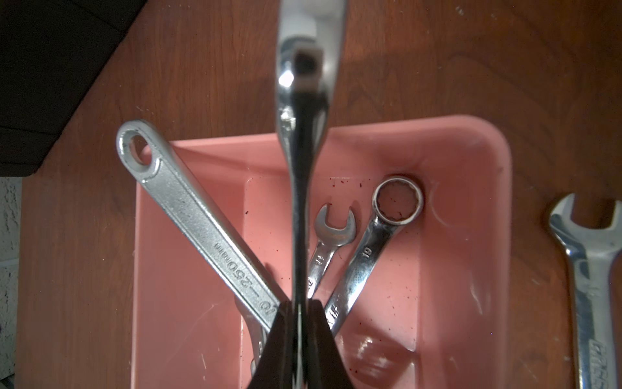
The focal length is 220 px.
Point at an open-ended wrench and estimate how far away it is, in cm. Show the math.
Position in the image: (165, 177)
Edge pixels: (186, 236), (219, 208)
Apparent size = sqrt((219 - 186)**2 + (236 - 208)**2) = 43 px
Real size ~ 2.1 cm
Depth = focal length * real size / apparent size = 220 * 2.1 / 43 = 10.7 cm
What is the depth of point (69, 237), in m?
0.303
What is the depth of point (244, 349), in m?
0.187
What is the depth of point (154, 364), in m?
0.122
